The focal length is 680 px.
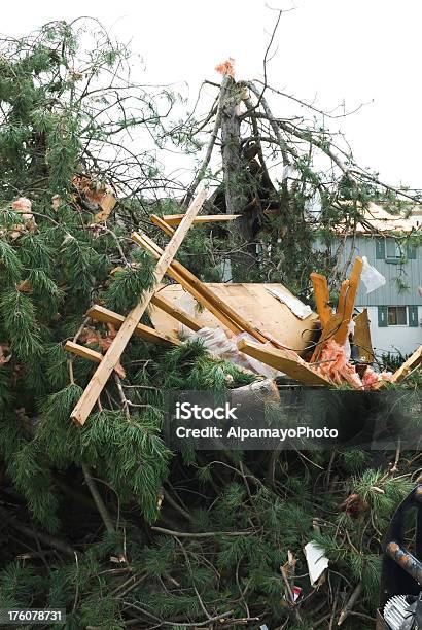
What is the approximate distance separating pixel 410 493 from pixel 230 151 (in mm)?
4460

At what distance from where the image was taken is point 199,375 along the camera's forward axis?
10.4 feet

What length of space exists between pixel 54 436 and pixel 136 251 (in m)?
0.90

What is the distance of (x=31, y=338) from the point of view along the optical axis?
2863mm

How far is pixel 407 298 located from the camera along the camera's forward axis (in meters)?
18.2

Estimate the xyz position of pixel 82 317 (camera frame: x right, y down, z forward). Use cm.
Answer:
(-59, 1, 316)

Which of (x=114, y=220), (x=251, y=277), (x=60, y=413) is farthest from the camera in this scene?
(x=251, y=277)

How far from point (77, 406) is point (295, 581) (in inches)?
49.0

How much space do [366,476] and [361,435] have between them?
0.40 metres

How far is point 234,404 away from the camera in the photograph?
3.18m

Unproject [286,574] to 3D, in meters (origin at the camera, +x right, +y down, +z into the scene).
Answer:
(0.33, 1.12, 2.94)

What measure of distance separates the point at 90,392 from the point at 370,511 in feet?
4.54

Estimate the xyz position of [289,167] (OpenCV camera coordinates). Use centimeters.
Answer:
(67, -125, 580)

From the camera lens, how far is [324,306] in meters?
4.30

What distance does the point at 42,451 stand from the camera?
120 inches

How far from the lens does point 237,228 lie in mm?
6398

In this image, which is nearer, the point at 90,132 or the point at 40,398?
the point at 40,398

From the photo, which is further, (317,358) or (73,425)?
(317,358)

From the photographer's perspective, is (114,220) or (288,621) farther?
(114,220)

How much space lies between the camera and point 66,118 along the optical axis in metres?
3.38

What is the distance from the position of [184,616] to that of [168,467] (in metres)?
0.63

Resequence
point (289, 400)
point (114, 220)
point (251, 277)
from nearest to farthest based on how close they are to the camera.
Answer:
point (289, 400)
point (114, 220)
point (251, 277)

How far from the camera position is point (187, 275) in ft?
12.4
